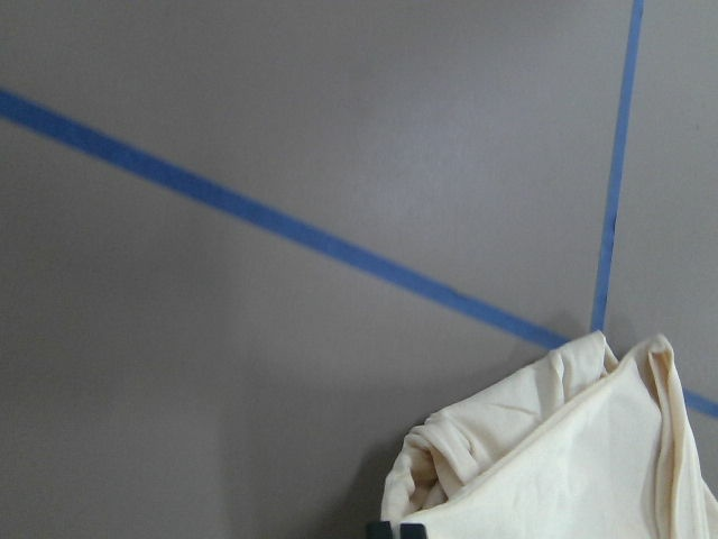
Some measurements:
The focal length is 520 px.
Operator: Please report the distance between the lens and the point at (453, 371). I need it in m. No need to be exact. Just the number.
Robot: 0.25
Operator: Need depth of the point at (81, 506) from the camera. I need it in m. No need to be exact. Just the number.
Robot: 0.18
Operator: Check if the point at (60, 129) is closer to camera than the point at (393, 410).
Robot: Yes.
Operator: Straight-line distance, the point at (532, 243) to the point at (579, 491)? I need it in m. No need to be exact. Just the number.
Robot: 0.13
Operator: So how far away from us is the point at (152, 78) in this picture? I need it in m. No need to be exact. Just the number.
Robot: 0.21
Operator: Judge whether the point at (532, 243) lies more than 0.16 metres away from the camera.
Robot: Yes.
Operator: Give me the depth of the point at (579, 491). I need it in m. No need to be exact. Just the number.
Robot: 0.26
